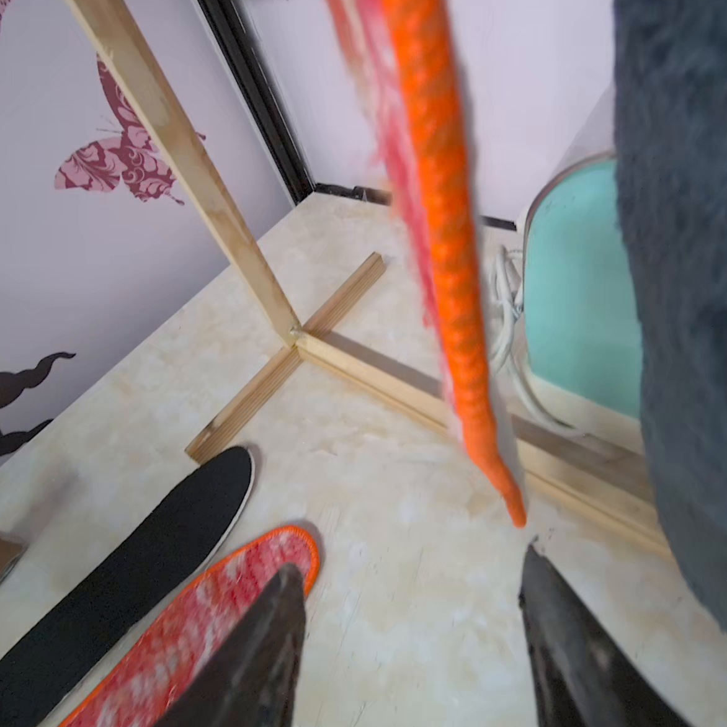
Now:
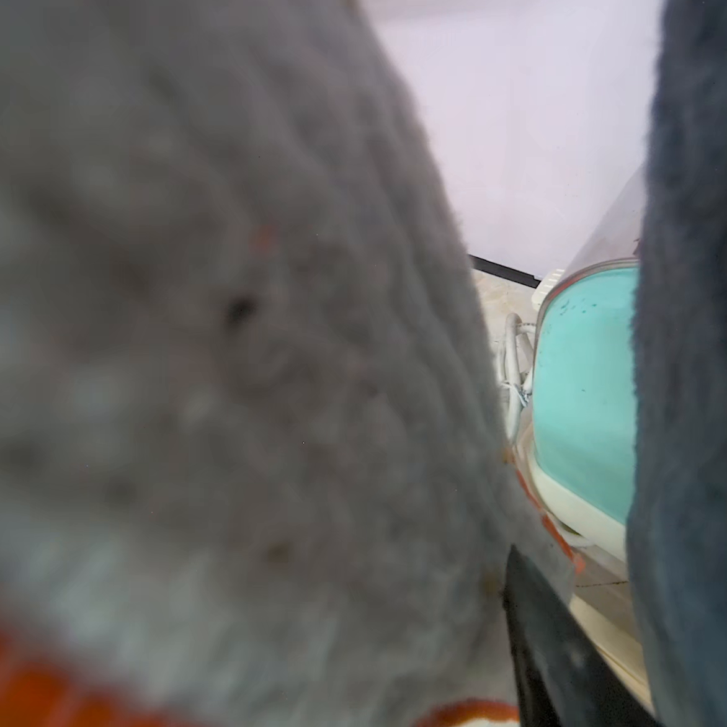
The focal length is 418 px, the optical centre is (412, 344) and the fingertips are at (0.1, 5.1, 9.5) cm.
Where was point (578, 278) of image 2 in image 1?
[558, 180]
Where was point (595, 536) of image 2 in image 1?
[587, 425]
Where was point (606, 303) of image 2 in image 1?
[584, 195]
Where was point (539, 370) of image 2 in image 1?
[529, 277]
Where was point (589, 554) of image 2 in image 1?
[582, 443]
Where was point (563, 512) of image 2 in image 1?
[554, 407]
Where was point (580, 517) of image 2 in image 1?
[570, 409]
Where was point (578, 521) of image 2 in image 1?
[568, 414]
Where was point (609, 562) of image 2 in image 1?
[599, 447]
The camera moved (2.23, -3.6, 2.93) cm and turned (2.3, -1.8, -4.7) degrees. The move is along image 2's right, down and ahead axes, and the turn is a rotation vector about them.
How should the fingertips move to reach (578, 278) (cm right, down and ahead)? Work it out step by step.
In image 1: (558, 180)
Lens distortion: small, but non-square pixels can throw off triangulation
Depth by eye ≈ 18.4 cm
Right of the camera ≈ 7.3 cm
Down from the camera ≈ -2.7 cm
Offset = (right, down, depth) - fingertips = (7.3, -2.7, 18.4) - (0.1, 5.1, 9.5) = (7.2, -7.8, 8.9) cm
Between the fingers? no
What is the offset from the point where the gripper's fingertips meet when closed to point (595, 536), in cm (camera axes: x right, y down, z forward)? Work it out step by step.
In image 1: (587, 425)
Lens distortion: small, but non-square pixels can throw off triangulation
Depth by eye ≈ 25.6 cm
Right of the camera ≈ 11.3 cm
Down from the camera ≈ 11.0 cm
Offset = (right, down, depth) - fingertips = (11.3, 11.0, 25.6) - (0.1, 5.1, 9.5) = (11.2, 5.9, 16.1) cm
Between the fingers? no
